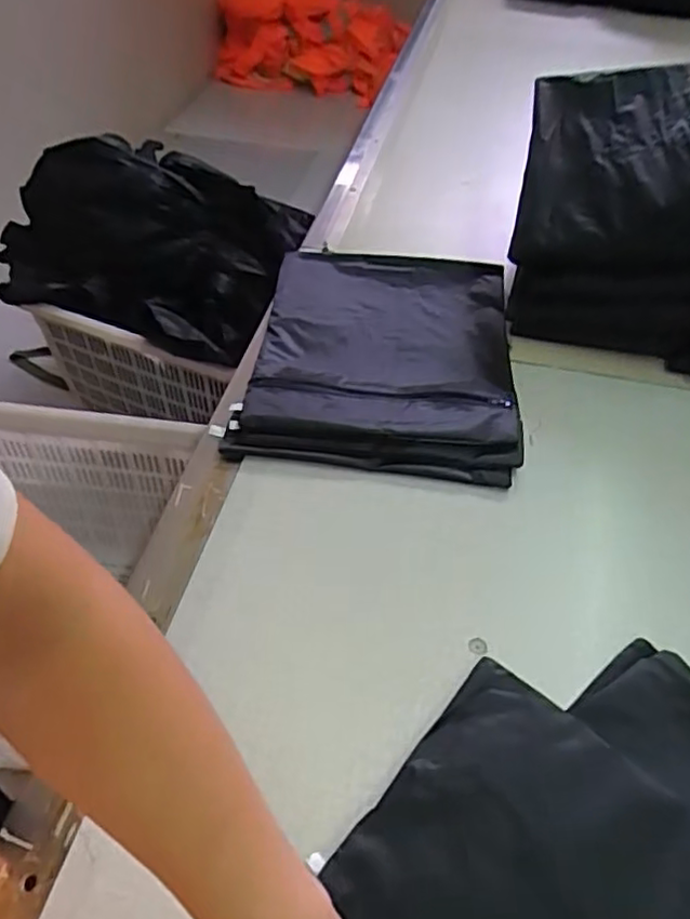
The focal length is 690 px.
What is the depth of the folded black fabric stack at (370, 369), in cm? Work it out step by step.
Edges: (223, 434), (523, 434)
Actual span ≈ 33.3 cm
Span in pixels = 523 - 223 = 300 px
Distance = focal length · actual span / span in pixels = 690 · 33.3 / 300 = 76.6 cm
